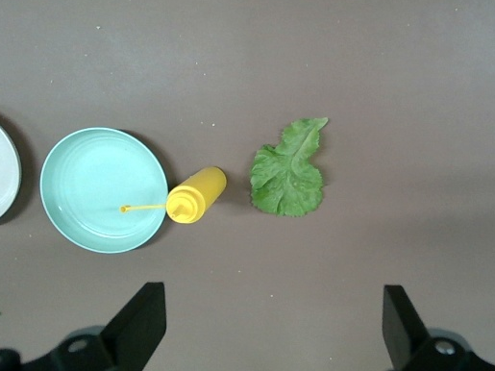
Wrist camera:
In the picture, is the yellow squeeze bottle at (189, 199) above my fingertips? Yes.
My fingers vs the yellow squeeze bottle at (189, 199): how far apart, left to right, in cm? 12.0 centimeters to the left.
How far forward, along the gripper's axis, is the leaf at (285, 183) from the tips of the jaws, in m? 0.413 meters more.
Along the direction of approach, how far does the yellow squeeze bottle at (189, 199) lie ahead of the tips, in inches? That'd be 10.8 inches.
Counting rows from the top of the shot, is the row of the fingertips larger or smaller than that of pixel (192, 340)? The row number is smaller for the fingertips.
